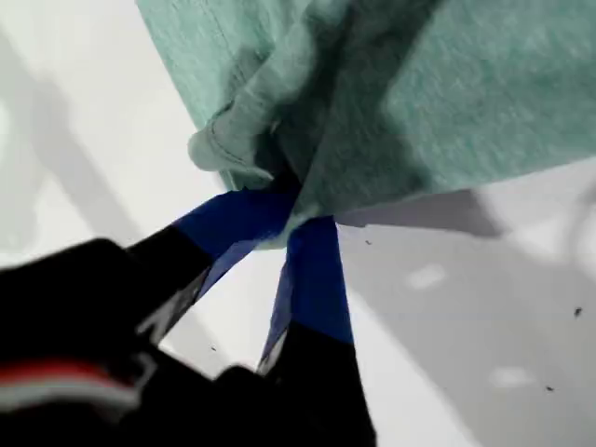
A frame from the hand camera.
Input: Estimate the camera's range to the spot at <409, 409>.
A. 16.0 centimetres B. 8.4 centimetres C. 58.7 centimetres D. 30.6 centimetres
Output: A
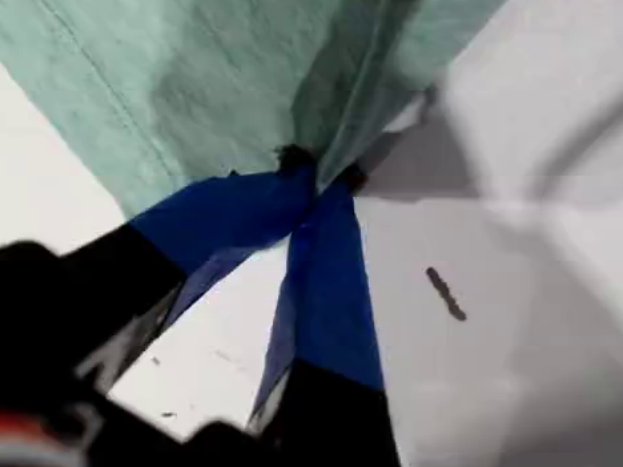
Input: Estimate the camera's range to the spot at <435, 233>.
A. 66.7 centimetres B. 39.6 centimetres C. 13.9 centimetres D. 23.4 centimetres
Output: C
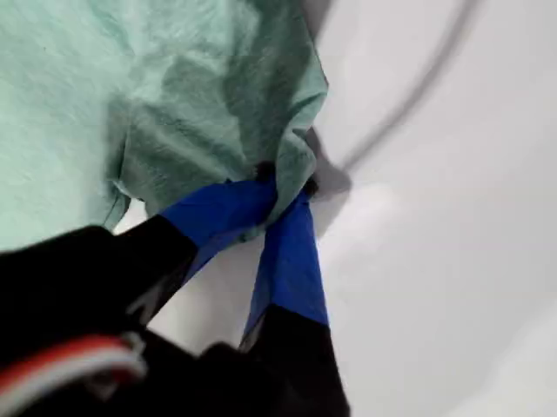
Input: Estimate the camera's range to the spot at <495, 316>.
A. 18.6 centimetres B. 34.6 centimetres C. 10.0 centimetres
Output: A
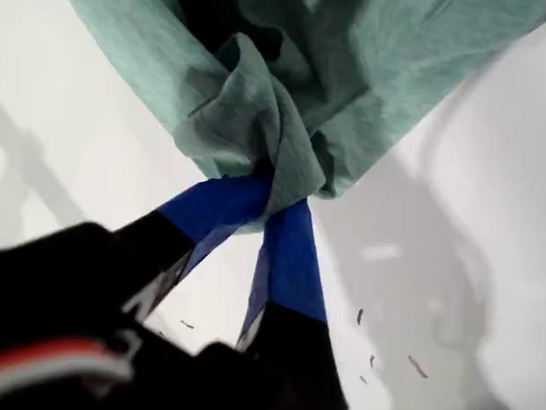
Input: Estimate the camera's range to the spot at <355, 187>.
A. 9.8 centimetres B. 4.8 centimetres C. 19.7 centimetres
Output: C
